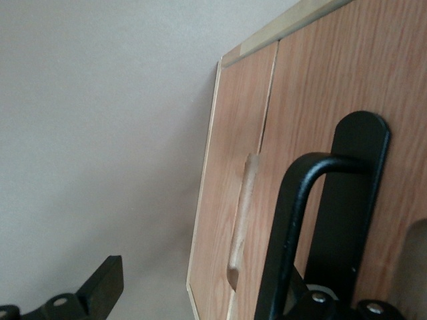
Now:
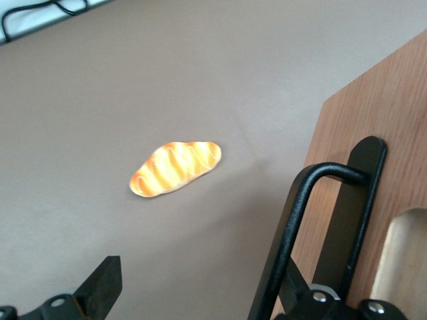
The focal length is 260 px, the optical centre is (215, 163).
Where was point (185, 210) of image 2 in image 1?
out of view
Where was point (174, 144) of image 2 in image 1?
out of view
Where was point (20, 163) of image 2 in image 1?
out of view
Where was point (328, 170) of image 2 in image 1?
moved
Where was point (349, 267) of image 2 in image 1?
moved
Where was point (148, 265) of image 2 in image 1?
out of view
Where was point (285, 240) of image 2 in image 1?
moved
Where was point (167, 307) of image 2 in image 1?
out of view
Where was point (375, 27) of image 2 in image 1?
out of view
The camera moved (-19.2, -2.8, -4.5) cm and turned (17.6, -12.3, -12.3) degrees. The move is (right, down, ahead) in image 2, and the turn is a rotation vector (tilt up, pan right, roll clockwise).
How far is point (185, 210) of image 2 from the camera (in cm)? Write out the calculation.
Match in image 1: out of view, so can't triangulate
Depth by eye ≈ 38.0 cm
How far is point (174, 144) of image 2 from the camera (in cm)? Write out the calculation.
Match in image 1: out of view, so can't triangulate
Depth by eye ≈ 36.7 cm
